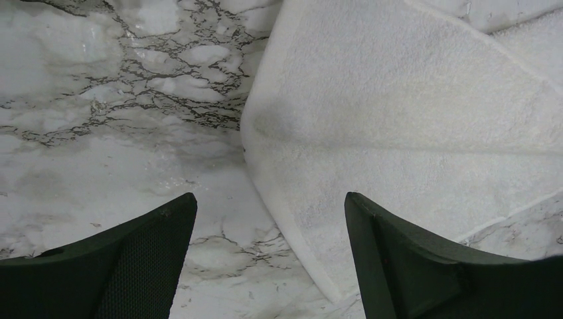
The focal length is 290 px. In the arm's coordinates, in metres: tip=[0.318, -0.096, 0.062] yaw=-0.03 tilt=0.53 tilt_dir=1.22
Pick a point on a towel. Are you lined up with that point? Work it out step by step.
Towel: at (403, 109)
Spot straight below the gripper: (258, 164)
Gap right in the picture ≈ 0.101 m
Gap up in the picture ≈ 0.034 m
Picture right, in the arm's axes = (cos(yaw), sin(yaw)) = (cos(-0.03), sin(-0.03)) = (1.000, -0.030)
Picture up, in the arm's axes = (-sin(yaw), cos(yaw)) = (0.030, 1.000)
Move = gap right × picture right + gap up × picture up = 0.101 × (1.000, -0.030) + 0.034 × (0.030, 1.000) = (0.102, 0.031) m
Goal = tip + move = (0.318, -0.096) + (0.102, 0.031) = (0.420, -0.065) m
Length of the move = √(0.102² + 0.031²) = 0.107 m
Lined up (within 0.02 m)? 0.107 ≥ 0.02, so no
